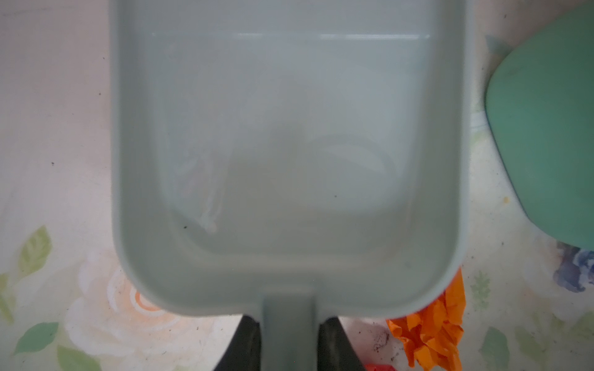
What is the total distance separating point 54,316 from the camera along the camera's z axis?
0.140m

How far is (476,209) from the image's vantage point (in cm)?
19.1

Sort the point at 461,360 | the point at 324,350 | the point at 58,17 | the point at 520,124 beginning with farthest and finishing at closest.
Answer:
the point at 461,360, the point at 520,124, the point at 58,17, the point at 324,350

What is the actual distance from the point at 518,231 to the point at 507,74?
0.444ft

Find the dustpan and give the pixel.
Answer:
[289,161]

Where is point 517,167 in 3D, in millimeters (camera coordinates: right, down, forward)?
(197, -9, 181)

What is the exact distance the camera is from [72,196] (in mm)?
139

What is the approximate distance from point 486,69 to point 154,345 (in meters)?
0.346

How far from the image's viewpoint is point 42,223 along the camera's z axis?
0.450 ft

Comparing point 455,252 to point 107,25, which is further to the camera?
point 107,25

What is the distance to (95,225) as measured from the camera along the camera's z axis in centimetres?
14.2

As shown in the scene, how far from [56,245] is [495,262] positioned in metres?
0.355

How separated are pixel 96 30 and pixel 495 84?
307 millimetres

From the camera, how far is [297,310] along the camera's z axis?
69 mm

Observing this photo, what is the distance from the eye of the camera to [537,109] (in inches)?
6.01

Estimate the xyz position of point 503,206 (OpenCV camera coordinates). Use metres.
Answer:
(0.200, 0.024, 0.196)

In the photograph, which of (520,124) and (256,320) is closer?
(256,320)

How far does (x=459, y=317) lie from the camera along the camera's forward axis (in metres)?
0.158
